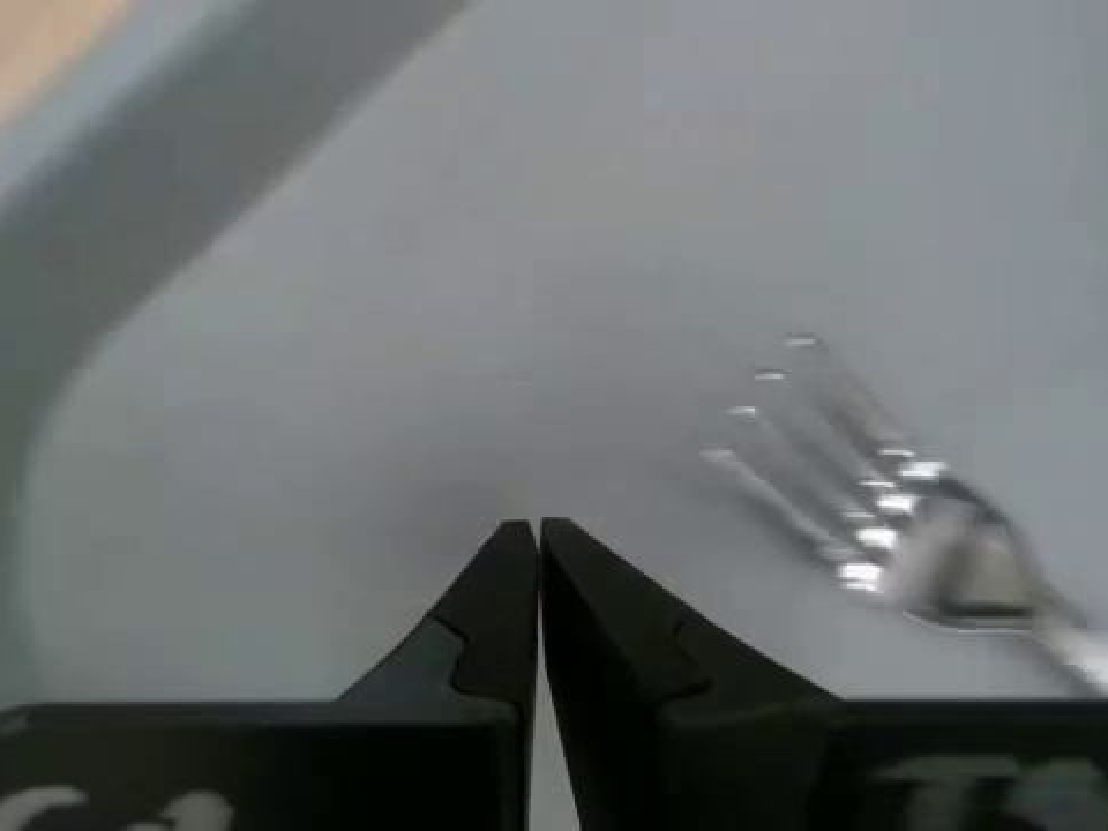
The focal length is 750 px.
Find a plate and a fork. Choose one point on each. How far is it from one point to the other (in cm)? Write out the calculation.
Plate: pixel (338, 298), depth ≈ 12.0 cm
Fork: pixel (917, 543), depth ≈ 12.6 cm
Offset across the image ≈ 10.5 cm
Depth offset = 12.6 - 12.0 = 0.6 cm
Straight-line distance = sqrt(offset across the image^2 + depth offset^2) = sqrt(10.5^2 + 0.6^2) = 10.5 cm
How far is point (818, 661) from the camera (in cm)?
12.7
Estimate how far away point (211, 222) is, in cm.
11.8
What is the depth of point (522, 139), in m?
0.121
